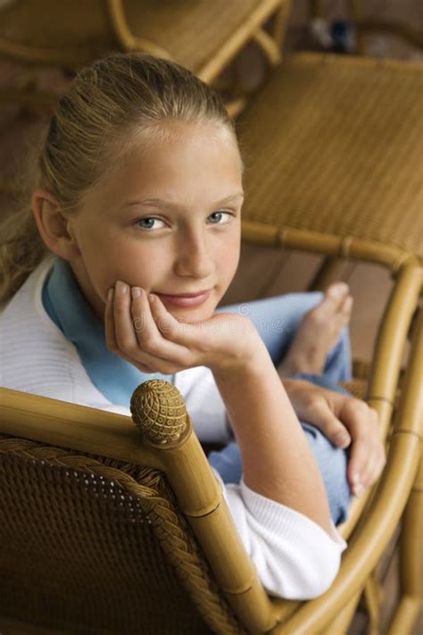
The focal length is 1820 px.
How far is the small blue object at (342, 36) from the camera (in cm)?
395.9
